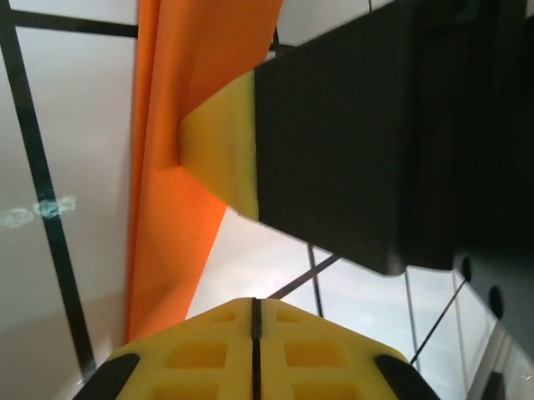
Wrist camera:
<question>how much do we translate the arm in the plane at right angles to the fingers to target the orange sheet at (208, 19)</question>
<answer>Left by 0.017 meters and up by 0.069 meters</answer>
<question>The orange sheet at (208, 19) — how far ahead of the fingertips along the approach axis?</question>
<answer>0.067 meters</answer>
